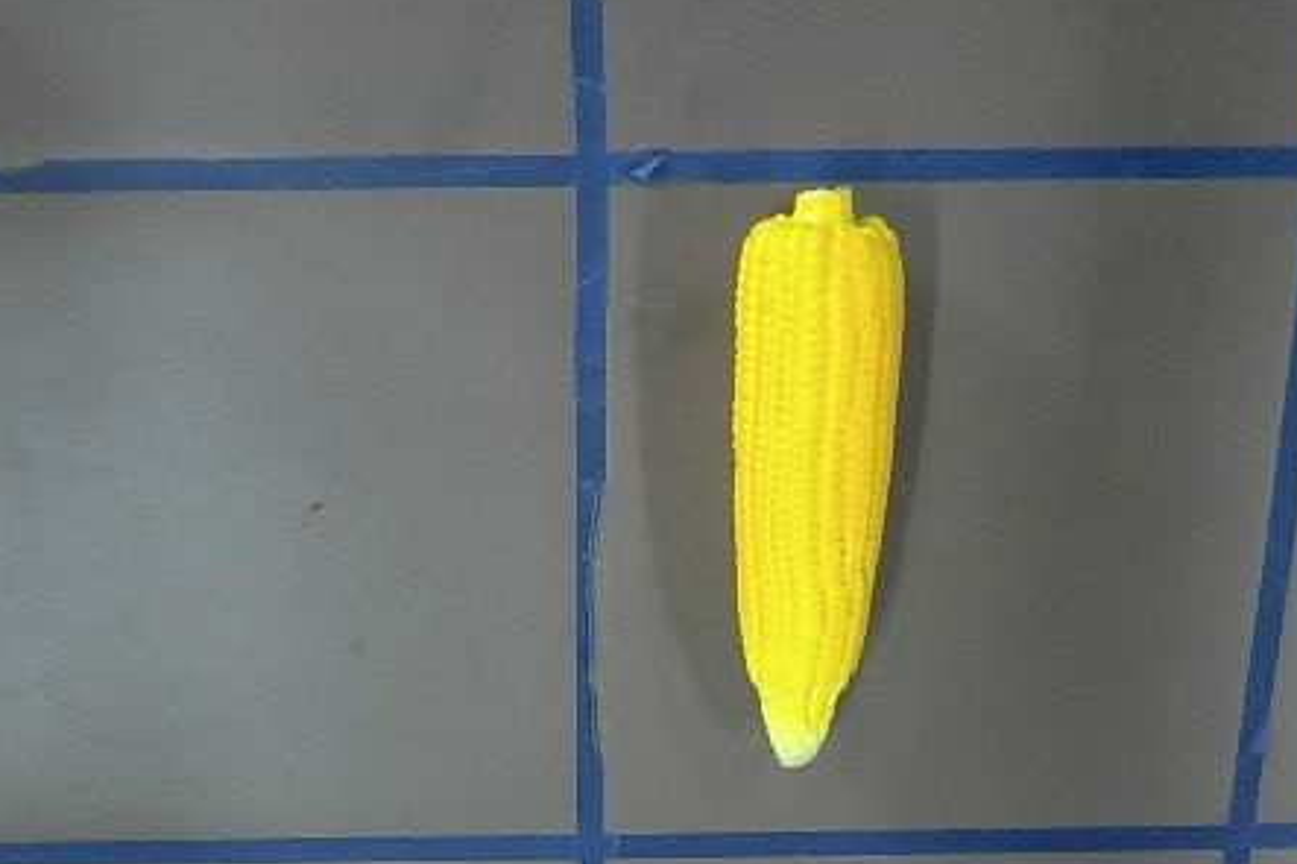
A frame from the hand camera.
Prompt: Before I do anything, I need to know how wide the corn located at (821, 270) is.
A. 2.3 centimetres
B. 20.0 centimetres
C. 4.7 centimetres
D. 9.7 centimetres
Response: C

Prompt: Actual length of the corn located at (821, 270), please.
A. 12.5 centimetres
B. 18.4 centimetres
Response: B

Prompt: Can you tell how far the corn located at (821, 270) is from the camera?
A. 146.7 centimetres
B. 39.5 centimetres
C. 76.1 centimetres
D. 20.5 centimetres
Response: B

